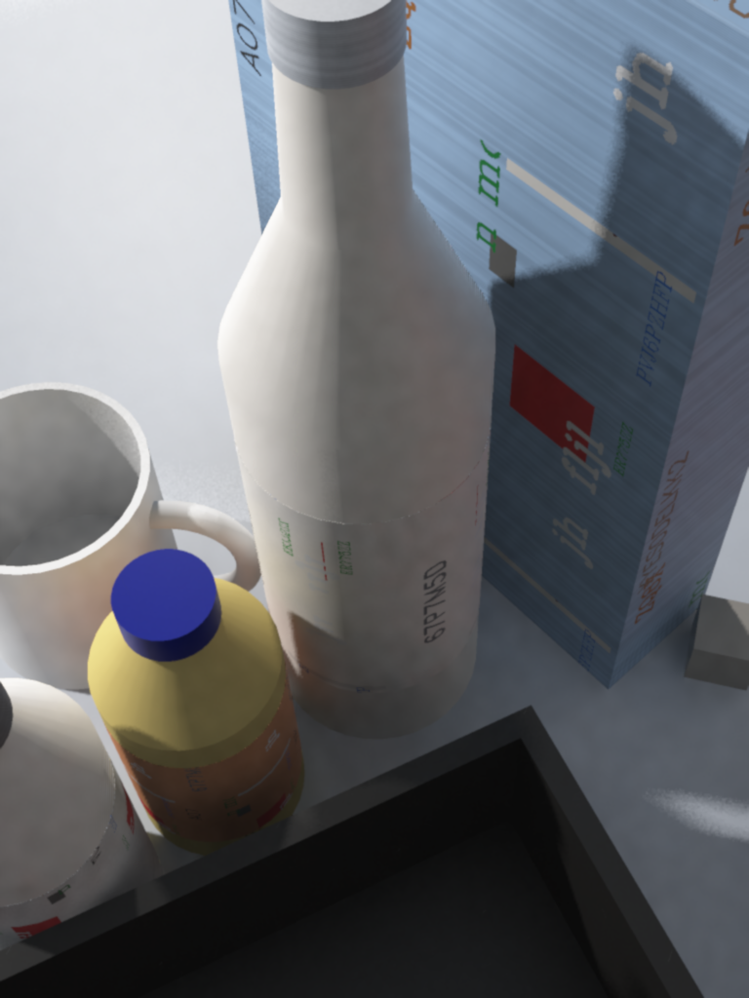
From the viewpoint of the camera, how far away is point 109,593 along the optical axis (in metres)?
0.485

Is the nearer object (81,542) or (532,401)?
(532,401)

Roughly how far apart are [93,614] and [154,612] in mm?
104

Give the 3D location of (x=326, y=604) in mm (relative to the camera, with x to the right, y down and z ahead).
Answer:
(-15, 33, 434)

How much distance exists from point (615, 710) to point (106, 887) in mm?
203

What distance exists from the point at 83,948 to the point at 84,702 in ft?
0.441

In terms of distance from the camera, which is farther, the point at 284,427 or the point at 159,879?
the point at 159,879

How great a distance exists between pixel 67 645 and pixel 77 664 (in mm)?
15

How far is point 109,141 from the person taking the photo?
27.38 inches

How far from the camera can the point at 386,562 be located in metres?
0.409

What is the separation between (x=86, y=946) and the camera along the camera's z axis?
0.407 m

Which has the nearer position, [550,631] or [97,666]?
[97,666]

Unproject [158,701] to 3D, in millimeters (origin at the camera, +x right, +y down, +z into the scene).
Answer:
(-63, 59, 407)

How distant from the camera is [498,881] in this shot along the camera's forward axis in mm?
482

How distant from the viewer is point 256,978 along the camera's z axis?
1.531 ft

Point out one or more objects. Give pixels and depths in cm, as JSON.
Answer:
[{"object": "bottle", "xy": [197, 702], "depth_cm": 40.8}]

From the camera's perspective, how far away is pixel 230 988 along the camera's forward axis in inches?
18.32

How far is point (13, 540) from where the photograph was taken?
1.828 ft
